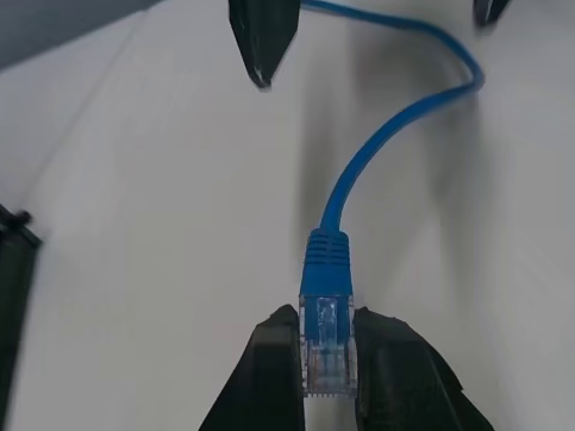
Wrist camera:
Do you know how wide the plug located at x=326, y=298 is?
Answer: 1.1 cm
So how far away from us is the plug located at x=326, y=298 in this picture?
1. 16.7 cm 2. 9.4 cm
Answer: 2
